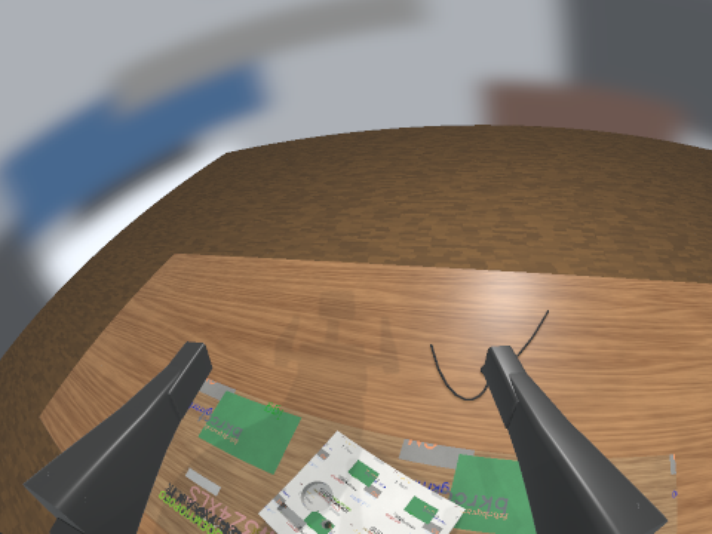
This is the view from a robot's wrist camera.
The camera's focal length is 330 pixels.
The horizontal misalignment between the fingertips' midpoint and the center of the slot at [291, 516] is 0.115 m.
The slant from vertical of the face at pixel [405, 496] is 90 degrees.
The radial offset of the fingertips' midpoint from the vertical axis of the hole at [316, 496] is 0.087 m.
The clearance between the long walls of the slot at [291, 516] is 0.011 m.
